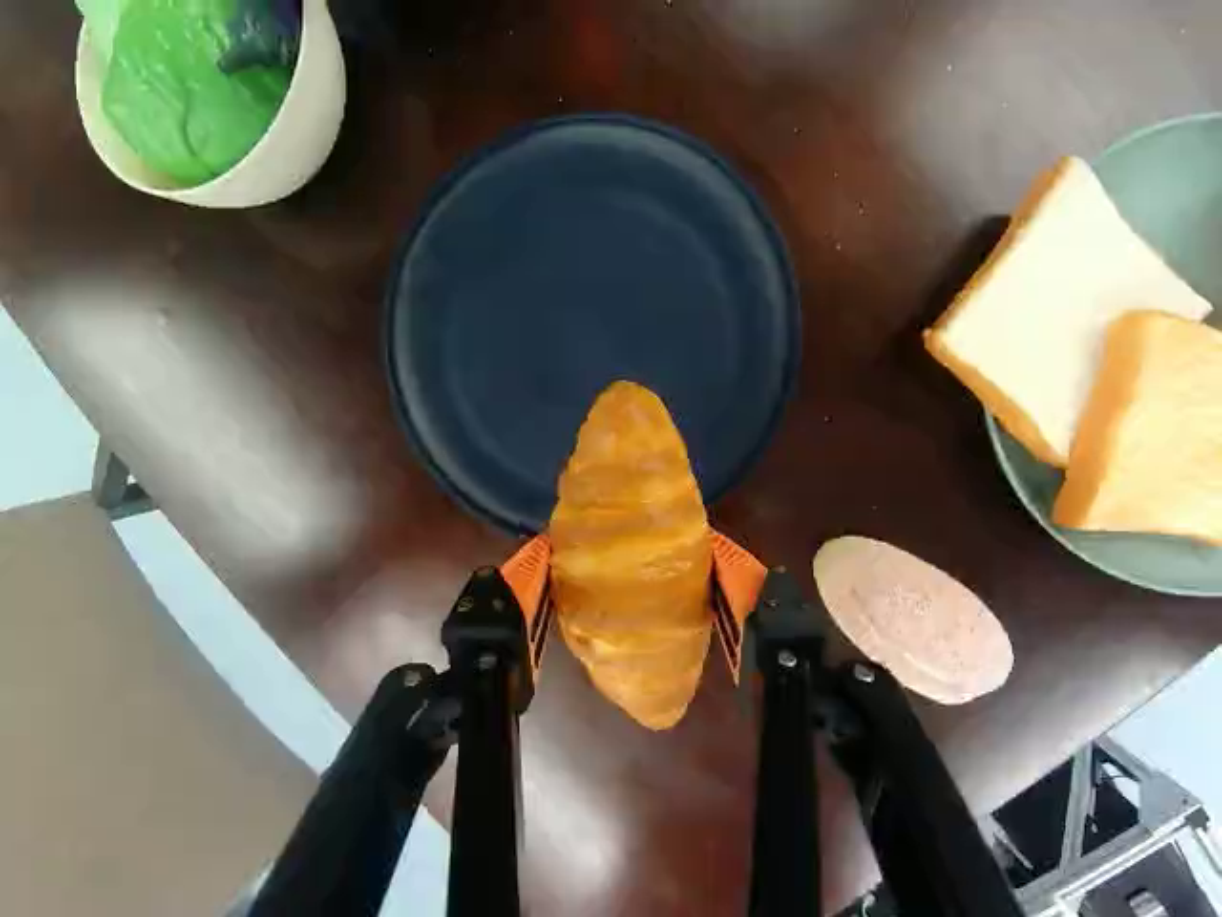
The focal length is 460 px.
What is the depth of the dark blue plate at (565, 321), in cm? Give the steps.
True size ≈ 25.5 cm
Opposite edges: (388, 352), (792, 282)
Apparent size = √((792 − 388)² + (352 − 282)²) = 410 px
Depth = focal length × true size ÷ apparent size = 460 × 25.5 ÷ 410 = 28.6 cm
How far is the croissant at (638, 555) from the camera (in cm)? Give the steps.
True size ≈ 5.5 cm
Opposite edges: (552, 555), (711, 555)
Apparent size = 711 − 552 = 159 px
Depth = focal length × true size ÷ apparent size = 460 × 5.5 ÷ 159 = 15.9 cm
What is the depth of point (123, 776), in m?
0.394
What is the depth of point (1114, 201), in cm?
23.9
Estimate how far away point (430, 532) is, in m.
0.322
